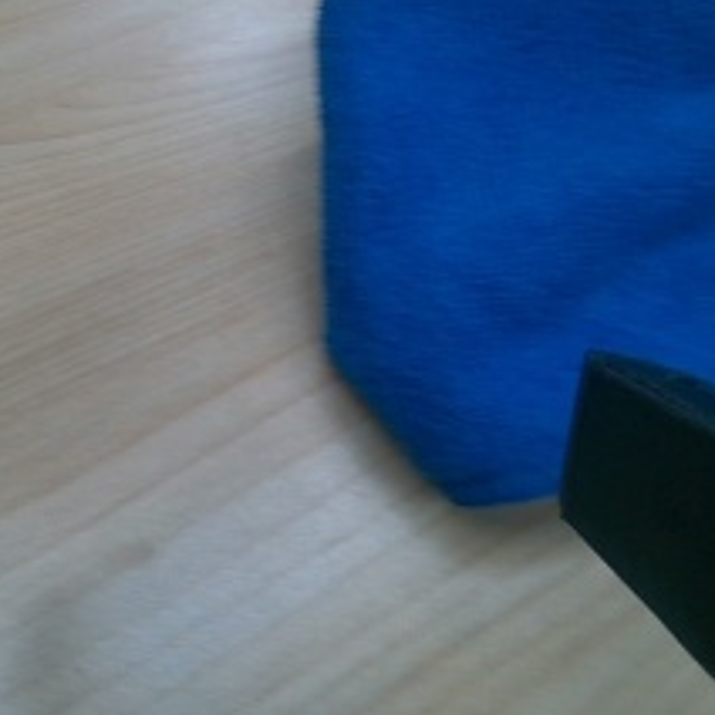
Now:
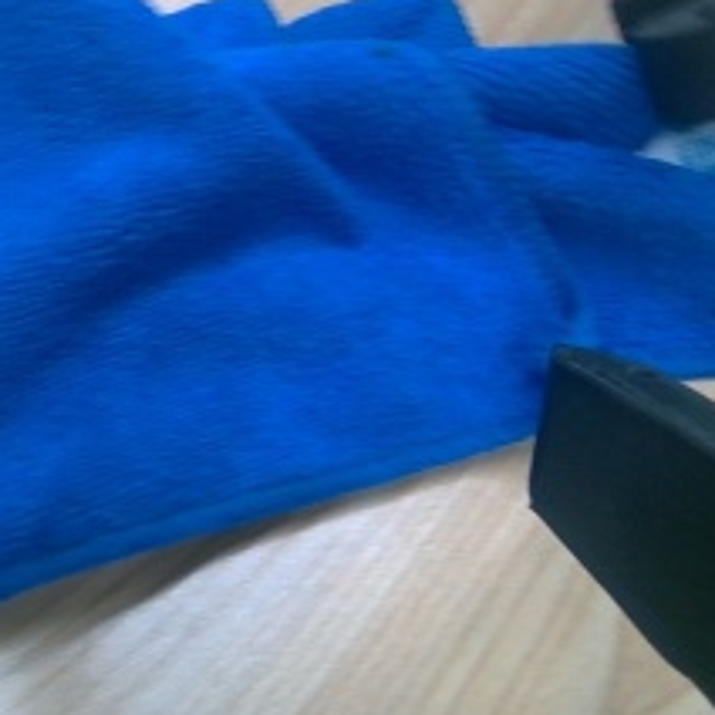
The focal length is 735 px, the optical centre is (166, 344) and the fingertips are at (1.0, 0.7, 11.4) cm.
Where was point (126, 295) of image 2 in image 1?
[664, 241]
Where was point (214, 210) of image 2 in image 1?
out of view
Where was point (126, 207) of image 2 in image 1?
[706, 153]
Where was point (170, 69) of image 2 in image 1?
out of view
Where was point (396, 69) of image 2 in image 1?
out of view
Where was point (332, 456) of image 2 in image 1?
out of view
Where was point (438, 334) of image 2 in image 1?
out of view
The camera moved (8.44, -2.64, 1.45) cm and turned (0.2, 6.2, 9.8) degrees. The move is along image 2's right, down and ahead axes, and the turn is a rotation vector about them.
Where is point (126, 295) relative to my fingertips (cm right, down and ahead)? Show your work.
Match in image 1: (664, 241)
Lens distortion: small
Corrected for the turn = (664, 241) rotated by (-0.2, -6.2, -9.8) degrees = (533, 178)
Parallax in x = 533 − 126 = 407 px
Pixels from centre = 533 − 166 = 367 px
Depth = (focal length × move right − pixels from centre × move ahead) ÷ parallax = (735 × 8.44 − 367 × 1.45) ÷ 407 = (6203.4 − 532.15) ÷ 407 = 5671.25 ÷ 407 = 13.9 cm
Right of the camera = (x − centre x) × depth ÷ focal length = (126 − 166) × 13.9 ÷ 735 = -0.8 cm
Down from the camera = (y − centre y) × depth ÷ focal length = (295 − 344) × 13.9 ÷ 735 = -0.9 cm
Offset = (right, down, depth) − fingertips = (-0.8, -0.9, 13.9) − (1.0, 0.7, 11.4) = (-1.8, -1.6, 2.5) cm
Between the fingers? no
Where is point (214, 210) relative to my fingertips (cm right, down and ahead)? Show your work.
Match in image 1: out of view, so can't triangulate
Depth ≈ 14.1 cm
Right of the camera = (x − centre x) × depth ÷ focal length = (214 − 166) × 14.1 ÷ 735 = 0.9 cm
Down from the camera = (y − centre y) × depth ÷ focal length = (210 − 344) × 14.1 ÷ 735 = -2.6 cm
Offset = (right, down, depth) − fingertips = (0.9, -2.6, 14.1) − (1.0, 0.7, 11.4) = (-0.1, -3.3, 2.7) cm
Between the fingers? no
